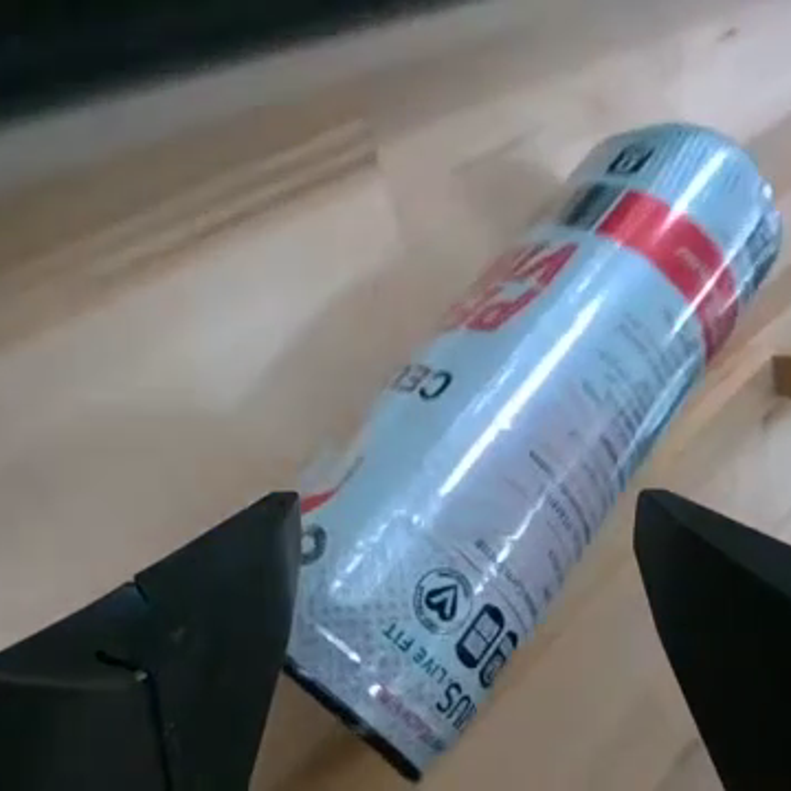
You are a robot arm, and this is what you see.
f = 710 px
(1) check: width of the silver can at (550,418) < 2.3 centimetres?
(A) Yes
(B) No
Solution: B
